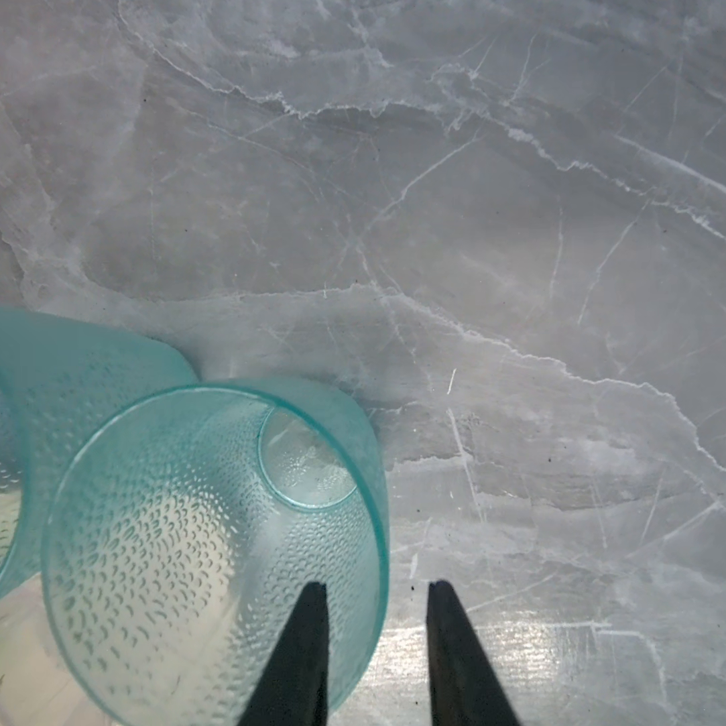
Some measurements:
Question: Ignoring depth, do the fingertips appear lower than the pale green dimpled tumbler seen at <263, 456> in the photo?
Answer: yes

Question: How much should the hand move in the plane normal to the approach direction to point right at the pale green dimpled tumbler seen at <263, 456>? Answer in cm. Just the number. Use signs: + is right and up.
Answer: (-5.6, -5.3)

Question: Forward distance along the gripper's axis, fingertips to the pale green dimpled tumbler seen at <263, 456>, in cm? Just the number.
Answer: 11.0

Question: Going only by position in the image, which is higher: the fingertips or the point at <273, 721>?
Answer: the fingertips

